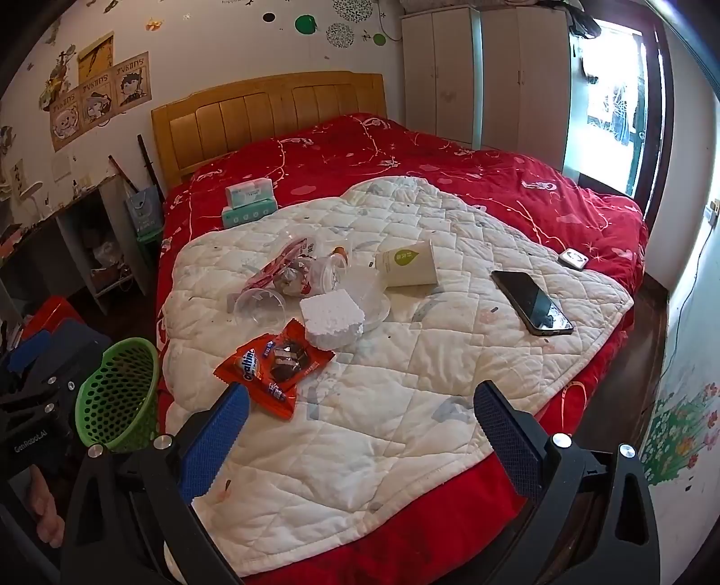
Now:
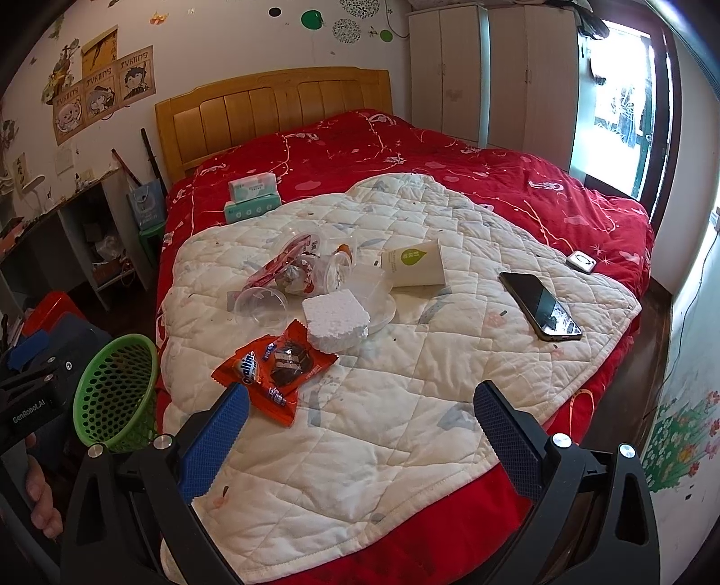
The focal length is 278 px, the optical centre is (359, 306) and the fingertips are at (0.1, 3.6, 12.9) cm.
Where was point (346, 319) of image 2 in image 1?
[342, 317]
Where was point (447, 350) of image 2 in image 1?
[440, 346]
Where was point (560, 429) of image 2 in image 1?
[555, 425]
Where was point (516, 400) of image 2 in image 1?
[508, 393]
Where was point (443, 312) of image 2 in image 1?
[436, 310]
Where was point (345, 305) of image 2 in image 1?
[341, 304]
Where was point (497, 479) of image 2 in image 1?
[491, 468]
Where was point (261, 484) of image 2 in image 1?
[262, 476]
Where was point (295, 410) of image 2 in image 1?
[294, 405]
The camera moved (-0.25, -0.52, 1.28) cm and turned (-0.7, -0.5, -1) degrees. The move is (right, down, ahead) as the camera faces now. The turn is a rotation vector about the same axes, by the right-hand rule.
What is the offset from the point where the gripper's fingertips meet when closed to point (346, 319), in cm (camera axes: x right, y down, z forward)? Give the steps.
Match in image 1: (342, 317)
Lens distortion: small
Corrected for the turn = (342, 317) rotated by (0.7, 0.5, 1) degrees = (344, 313)
Parallax in y = 313 − 319 = -6 px, too small to triangulate
Depth by eye ≈ 27.9 cm
Right of the camera = (x − centre x) × depth / focal length = (346 − 359) × 27.9 / 278 = -1.3 cm
Down from the camera = (y − centre y) × depth / focal length = (319 − 306) × 27.9 / 278 = 1.3 cm
Offset = (right, down, depth) − fingertips = (-1.3, 1.3, 27.9) − (0.1, 3.6, 12.9) = (-1.4, -2.3, 15.0) cm
Between the fingers? no
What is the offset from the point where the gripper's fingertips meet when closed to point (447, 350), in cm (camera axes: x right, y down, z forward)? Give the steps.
Match in image 1: (440, 346)
Lens distortion: small
Corrected for the turn = (440, 346) rotated by (0.7, 0.5, 1) degrees = (442, 344)
Parallax in y = 344 − 350 = -6 px, too small to triangulate
Depth by eye ≈ 29.2 cm
Right of the camera ≈ 9.7 cm
Down from the camera ≈ 4.8 cm
Offset = (right, down, depth) − fingertips = (9.7, 4.8, 29.2) − (0.1, 3.6, 12.9) = (9.6, 1.2, 16.3) cm
Between the fingers? no
